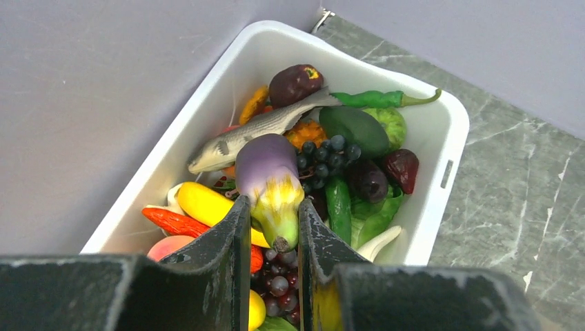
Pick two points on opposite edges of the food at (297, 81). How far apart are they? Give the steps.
Physical size ≈ 7.7 cm
Opposite edges: (269, 96), (318, 71)
Size in the image = √((318 - 269)² + (96 - 71)²) = 55 px
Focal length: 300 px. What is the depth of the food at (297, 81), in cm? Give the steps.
Depth = focal length · physical size / size in the image = 300 · 7.7 / 55 = 42.0 cm
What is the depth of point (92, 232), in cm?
34.9
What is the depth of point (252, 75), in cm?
44.6
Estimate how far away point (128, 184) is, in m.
0.325
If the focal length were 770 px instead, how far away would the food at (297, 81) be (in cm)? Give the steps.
Depth = focal length · physical size / size in the image = 770 · 7.7 / 55 = 107.8 cm
